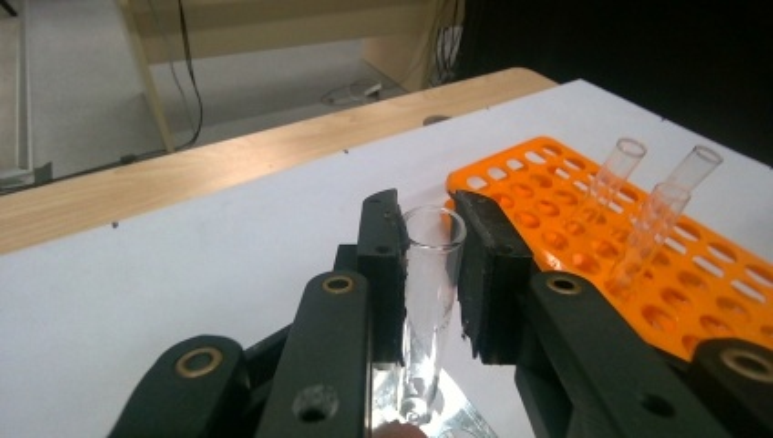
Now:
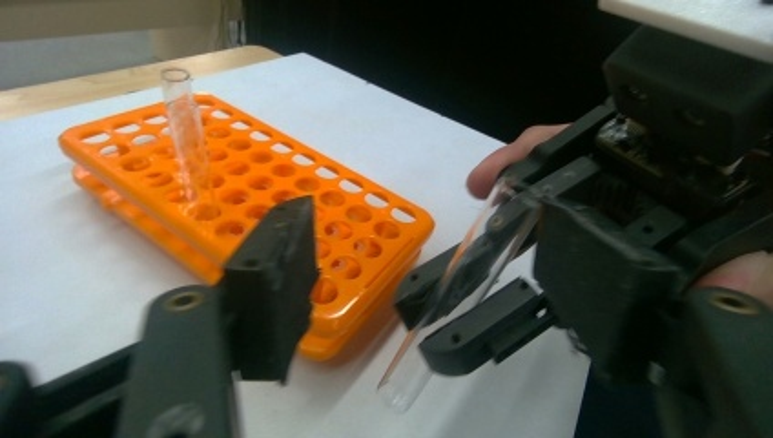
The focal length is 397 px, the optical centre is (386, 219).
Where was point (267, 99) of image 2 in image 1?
[565, 134]
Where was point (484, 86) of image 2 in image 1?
[757, 114]
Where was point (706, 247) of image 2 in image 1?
out of view
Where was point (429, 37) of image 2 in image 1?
[684, 52]
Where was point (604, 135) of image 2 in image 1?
out of view
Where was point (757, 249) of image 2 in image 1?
out of view
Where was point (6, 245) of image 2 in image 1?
hidden
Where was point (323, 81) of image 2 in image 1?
[615, 115]
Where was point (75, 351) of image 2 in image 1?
[494, 409]
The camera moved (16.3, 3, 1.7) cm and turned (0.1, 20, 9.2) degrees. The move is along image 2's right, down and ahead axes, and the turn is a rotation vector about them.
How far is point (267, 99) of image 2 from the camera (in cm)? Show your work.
In image 1: (565, 134)
Lens distortion: small
Corrected for the turn = (565, 134) rotated by (-0.1, -20, -9.2) degrees = (402, 127)
Parallax in x = 402 - 267 = 135 px
Pixels from centre = 402 - 386 = 16 px
Depth = (focal length * move right - pixels from centre * move ahead) / parallax = (397 * 16.3 - 16 * 1.7) / 135 = (6471.1 - 27.2) / 135 = 6443.9 / 135 = 47.7 cm
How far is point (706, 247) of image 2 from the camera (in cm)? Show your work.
In image 1: out of view, so can't triangulate
Depth ≈ 11.5 cm
